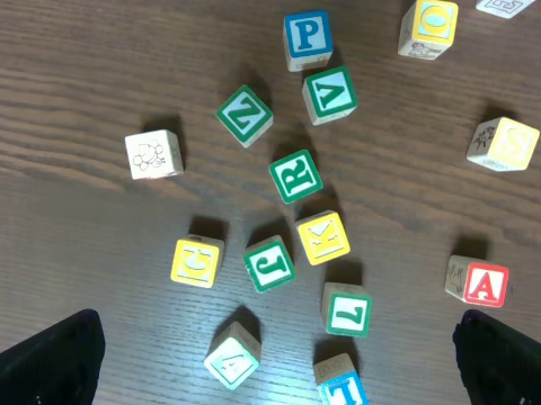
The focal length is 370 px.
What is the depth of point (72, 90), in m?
0.28
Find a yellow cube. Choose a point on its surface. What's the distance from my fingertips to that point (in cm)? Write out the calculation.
Where the fingertips would meet: pixel (272, 332), depth: about 9.5 cm
Yellow cube: pixel (322, 234), depth: about 25.6 cm
Ahead = object depth - fingertip depth = 25.6 - 9.5 = 16.1 cm
Right of the fingertips: about 3.3 cm
Down from the fingertips: about -1.2 cm
Distance = sqrt(ahead^2 + right^2 + down^2) = sqrt(16.1^2 + 3.3^2 + (-1.2)^2) = 16.5 cm
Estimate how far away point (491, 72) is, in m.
0.28
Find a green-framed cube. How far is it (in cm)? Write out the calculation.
Location: (245, 116)
Edges: (228, 99), (262, 133)
Span in the image = sqrt((262 - 228)^2 + (133 - 99)^2) = 48 px
Physical span: about 3.3 cm
Distance = focal length * physical span / span in the image = 370 * 3.3 / 48 = 25.4 cm
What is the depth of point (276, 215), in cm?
28.6
